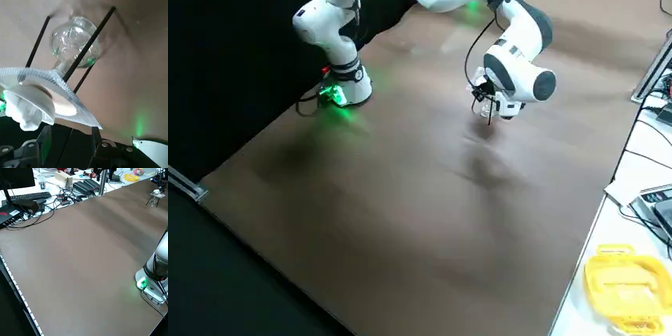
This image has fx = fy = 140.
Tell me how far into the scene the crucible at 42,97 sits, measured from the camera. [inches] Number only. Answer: 5.8
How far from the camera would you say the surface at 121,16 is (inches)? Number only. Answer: 7.2
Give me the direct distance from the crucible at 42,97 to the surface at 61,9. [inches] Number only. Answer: 5.6
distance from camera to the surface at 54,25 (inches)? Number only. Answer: 9.2
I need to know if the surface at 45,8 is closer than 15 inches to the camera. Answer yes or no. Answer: yes
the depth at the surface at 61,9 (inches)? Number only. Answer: 8.1
